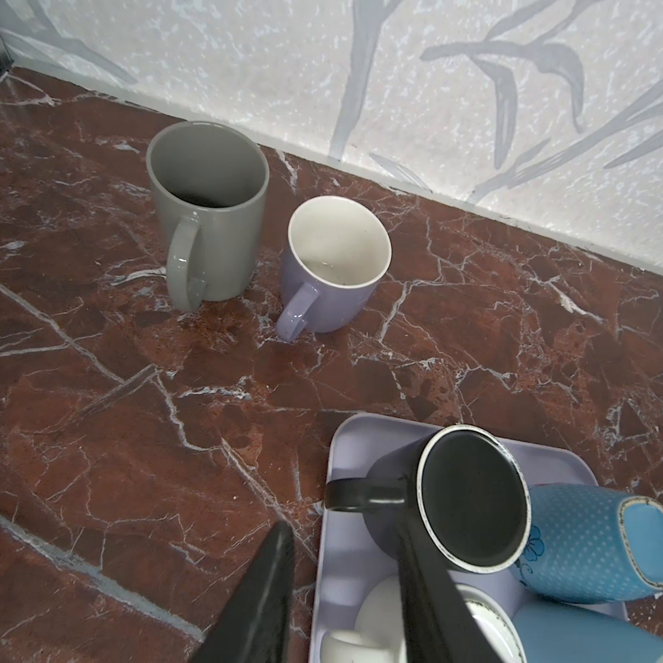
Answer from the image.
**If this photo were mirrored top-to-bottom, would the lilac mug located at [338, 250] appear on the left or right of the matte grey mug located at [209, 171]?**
Right.

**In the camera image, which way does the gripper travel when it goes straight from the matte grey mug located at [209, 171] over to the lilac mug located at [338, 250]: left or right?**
Right.

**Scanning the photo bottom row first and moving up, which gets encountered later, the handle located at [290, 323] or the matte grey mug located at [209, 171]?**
The matte grey mug.

